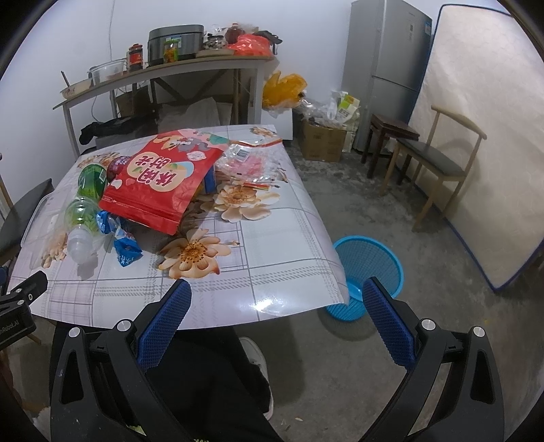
farther from camera: the surface at (175, 127) than the surface at (370, 371)?
Yes
So how much further back is the surface at (239, 251) than the surface at (377, 293), then?
Approx. 6.7 inches
quick check: the surface at (362, 190) or the surface at (320, 234) closer to cam?
The surface at (320, 234)
depth from camera for the surface at (337, 199)
Approx. 46.3 inches
Measure the straight-line distance from the surface at (362, 190) to the surface at (320, 234).
Approx. 43.9 inches
